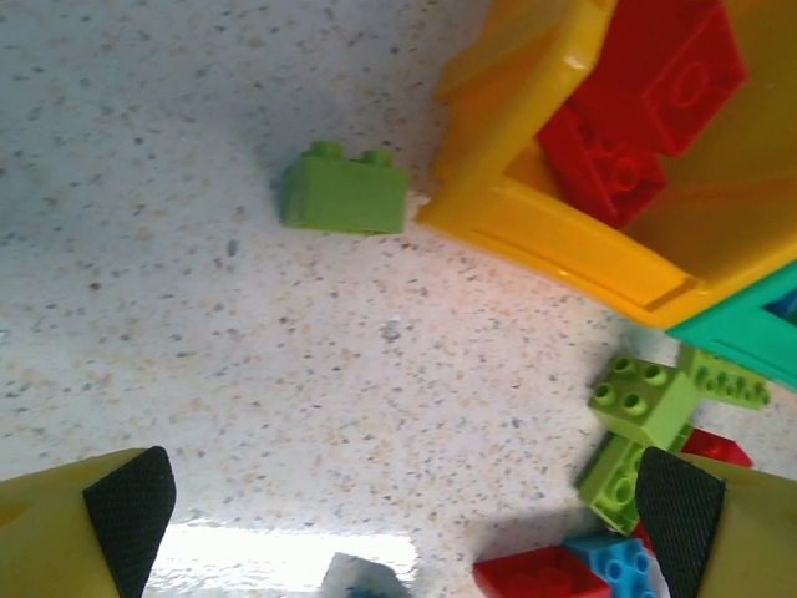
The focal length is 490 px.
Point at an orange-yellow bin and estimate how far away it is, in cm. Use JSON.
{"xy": [717, 231], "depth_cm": 18.2}
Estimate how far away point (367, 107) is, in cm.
17.2
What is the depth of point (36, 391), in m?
0.140
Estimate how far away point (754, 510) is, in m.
0.066
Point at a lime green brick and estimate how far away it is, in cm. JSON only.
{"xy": [645, 399], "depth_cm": 20.4}
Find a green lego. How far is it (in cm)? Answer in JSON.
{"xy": [336, 193], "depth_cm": 13.9}
